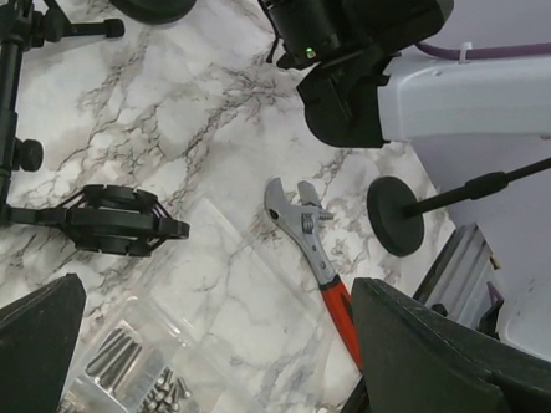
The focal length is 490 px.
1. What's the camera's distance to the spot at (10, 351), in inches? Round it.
approx. 4 inches
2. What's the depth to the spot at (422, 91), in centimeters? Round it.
approx. 38 centimeters
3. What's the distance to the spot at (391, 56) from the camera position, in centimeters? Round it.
approx. 39 centimeters
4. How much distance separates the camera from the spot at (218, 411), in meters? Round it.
approx. 0.39 meters
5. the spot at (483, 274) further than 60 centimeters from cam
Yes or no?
yes
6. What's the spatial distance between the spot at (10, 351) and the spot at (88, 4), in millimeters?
approx. 410 millimeters
